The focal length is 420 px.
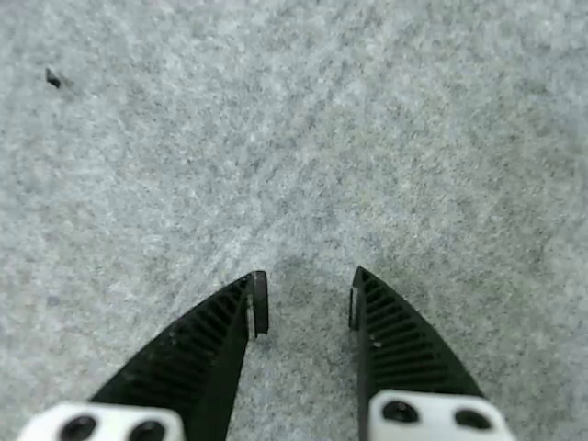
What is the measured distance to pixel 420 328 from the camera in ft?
0.326

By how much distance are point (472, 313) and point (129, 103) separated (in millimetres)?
131

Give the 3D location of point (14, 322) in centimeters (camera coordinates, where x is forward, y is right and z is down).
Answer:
(13.5, -8.7, 3.5)

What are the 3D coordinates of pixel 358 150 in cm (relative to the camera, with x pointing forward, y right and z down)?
(13.5, 2.4, -2.1)

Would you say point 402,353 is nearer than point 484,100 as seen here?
Yes

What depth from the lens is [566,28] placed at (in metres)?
0.136

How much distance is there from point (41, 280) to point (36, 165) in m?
0.037

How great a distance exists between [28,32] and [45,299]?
84 millimetres

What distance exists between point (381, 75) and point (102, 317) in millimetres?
119

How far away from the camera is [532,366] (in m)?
0.140

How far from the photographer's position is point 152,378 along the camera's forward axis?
8.5 cm

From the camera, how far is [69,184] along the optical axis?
133mm

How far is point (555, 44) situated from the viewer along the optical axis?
5.37 inches

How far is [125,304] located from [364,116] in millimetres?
98

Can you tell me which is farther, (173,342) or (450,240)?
(450,240)

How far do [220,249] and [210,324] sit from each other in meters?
0.035

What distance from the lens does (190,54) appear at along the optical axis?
0.132 m

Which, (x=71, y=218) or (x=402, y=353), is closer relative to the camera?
(x=402, y=353)

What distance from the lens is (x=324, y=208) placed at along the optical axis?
13.5cm

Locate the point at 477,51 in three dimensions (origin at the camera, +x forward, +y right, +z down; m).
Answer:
(0.135, 0.062, -0.053)

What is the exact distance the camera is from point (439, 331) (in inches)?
5.46
